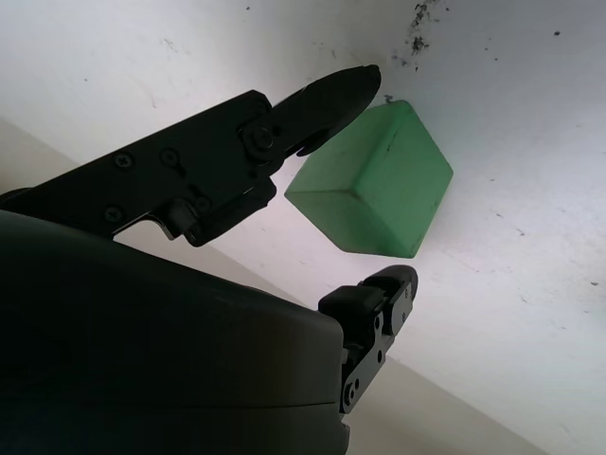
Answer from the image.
Seen from the camera, pixel x=561, y=213 lies at a depth of 166 mm.
The depth of pixel x=581, y=424 exceeds that of pixel x=482, y=197 by 231 mm.
Weighing pixel x=520, y=311 against pixel x=422, y=128 for camera distance, the nearer is pixel x=422, y=128.
Between pixel x=546, y=390 and pixel x=543, y=351, the distance is 115 mm.
